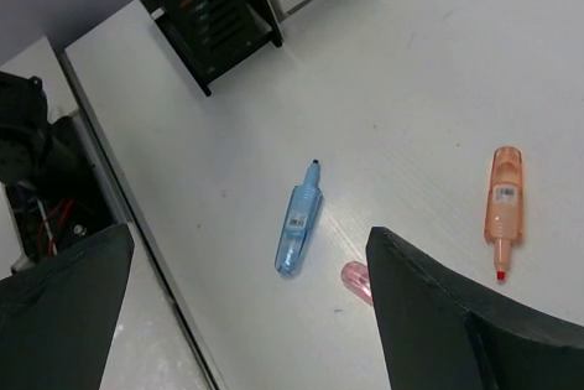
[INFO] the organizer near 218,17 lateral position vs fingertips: 1.8 inches left
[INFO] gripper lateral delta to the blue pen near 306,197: 1.6 inches right
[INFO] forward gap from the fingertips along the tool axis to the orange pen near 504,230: 4.9 inches
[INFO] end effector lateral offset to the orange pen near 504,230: 7.3 inches right
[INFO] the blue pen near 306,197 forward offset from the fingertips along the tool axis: 7.4 inches
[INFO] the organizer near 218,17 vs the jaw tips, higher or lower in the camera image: higher
